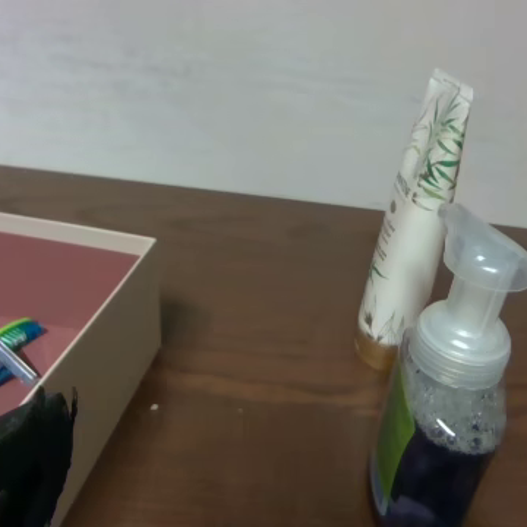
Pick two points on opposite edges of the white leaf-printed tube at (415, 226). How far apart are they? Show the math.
Real size ≈ 20.3 cm
Edges: (376, 366), (456, 80)
Apparent size = √((456 − 376)² + (366 − 80)²) = 297 px
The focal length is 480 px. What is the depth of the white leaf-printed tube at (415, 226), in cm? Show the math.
Distance = focal length × real size / apparent size = 480 × 20.3 / 297 = 32.8 cm
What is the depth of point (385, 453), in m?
0.23
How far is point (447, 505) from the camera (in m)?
0.21
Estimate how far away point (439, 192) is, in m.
0.28
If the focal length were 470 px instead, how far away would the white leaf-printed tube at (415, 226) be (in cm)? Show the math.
Distance = focal length × real size / apparent size = 470 × 20.3 / 297 = 32.1 cm
